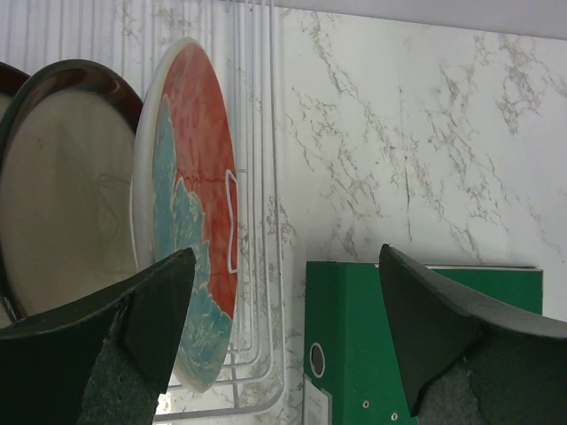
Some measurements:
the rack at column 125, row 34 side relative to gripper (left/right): left
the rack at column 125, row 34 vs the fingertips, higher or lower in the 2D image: higher
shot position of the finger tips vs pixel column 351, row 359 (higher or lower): higher
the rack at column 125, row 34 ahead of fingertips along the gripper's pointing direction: 29.5 centimetres
